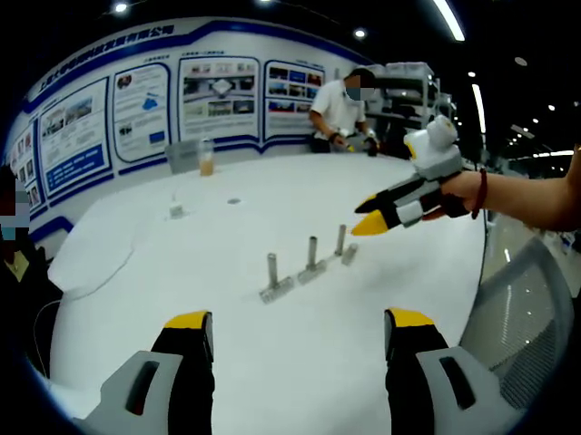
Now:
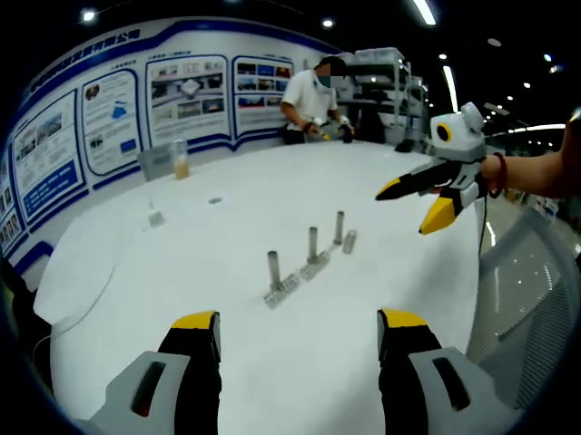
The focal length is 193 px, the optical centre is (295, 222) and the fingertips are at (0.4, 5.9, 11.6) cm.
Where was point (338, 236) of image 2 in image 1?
[339, 248]
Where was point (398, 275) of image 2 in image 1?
[394, 290]
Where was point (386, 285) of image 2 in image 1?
[381, 298]
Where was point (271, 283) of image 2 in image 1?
[269, 283]
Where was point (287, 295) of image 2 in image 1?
[282, 295]
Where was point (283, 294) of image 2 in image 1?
[279, 294]
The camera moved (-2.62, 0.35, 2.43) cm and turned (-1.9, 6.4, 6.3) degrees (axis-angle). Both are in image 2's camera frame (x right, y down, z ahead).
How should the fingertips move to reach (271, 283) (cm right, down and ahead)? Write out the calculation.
Match in image 1: (269, 283)
Lens distortion: small
Corrected for the turn = (269, 283) rotated by (1.9, -6.4, -6.3) degrees = (254, 281)
Disparity in x = 254 - 271 = -17 px
Pixels from centre = 254 - 295 = -41 px
Depth = (focal length · move right - pixels from centre · move ahead) / disparity = (193 · (-2.62) - (-41) · 2.43) / (-17) = (-505.66 - (-99.63)) / (-17) = -406.03 / (-17) = 23.9 cm
Right of the camera ≈ -3.0 cm
Down from the camera ≈ 7.9 cm
Offset = (right, down, depth) - fingertips = (-3.0, 7.9, 23.9) - (0.4, 5.9, 11.6) = (-3.4, 2.0, 12.3) cm
Would the fingertips close on that exact spot? no
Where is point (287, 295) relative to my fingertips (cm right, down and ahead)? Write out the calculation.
Match in image 1: (282, 295)
Lens distortion: small
Corrected for the turn = (282, 295) rotated by (1.9, -6.4, -6.3) degrees = (268, 291)
Disparity in x = 268 - 287 = -19 px
Pixels from centre = 268 - 295 = -27 px
Depth = (focal length · move right - pixels from centre · move ahead) / disparity = (193 · (-2.62) - (-27) · 2.43) / (-19) = (-505.66 - (-65.61)) / (-19) = -440.05 / (-19) = 23.2 cm
Right of the camera ≈ -1.0 cm
Down from the camera ≈ 9.4 cm
Offset = (right, down, depth) - fingertips = (-1.0, 9.4, 23.2) - (0.4, 5.9, 11.6) = (-1.4, 3.5, 11.6) cm
Would the fingertips close on that exact spot? no
